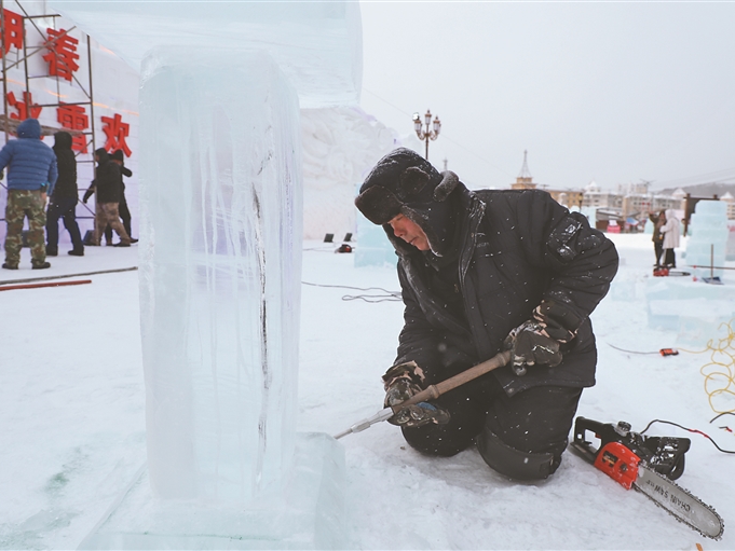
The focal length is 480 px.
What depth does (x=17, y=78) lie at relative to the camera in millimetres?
7426

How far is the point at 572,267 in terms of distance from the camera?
1571 millimetres

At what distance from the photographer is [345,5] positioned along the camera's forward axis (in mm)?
970

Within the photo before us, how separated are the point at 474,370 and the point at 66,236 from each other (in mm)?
9245

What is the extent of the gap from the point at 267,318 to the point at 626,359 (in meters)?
2.84

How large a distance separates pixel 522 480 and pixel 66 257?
695 centimetres

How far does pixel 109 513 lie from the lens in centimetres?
115

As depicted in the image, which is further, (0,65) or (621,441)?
(0,65)

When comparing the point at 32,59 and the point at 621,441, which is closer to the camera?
the point at 621,441

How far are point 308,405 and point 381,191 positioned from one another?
106 cm

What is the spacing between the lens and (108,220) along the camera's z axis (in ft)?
26.1

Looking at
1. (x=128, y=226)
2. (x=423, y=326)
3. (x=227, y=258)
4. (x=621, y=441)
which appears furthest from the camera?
(x=128, y=226)

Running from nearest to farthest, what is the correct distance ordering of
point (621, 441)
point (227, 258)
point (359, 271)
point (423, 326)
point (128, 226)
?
1. point (227, 258)
2. point (621, 441)
3. point (423, 326)
4. point (359, 271)
5. point (128, 226)

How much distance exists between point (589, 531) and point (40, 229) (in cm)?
574

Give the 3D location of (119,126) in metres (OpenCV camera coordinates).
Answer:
(-4.75, -2.85, 9.20)

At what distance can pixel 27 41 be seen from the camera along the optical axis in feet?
24.8

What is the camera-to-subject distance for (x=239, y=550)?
1.07 m

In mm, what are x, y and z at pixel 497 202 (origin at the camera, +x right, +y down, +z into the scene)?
(457, -259, 1674)

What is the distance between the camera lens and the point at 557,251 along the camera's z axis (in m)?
1.58

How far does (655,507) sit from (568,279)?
72cm

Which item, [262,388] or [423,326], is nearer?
[262,388]

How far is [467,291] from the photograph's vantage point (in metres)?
1.64

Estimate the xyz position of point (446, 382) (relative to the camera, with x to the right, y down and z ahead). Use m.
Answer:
(0.27, 0.37, 1.64)
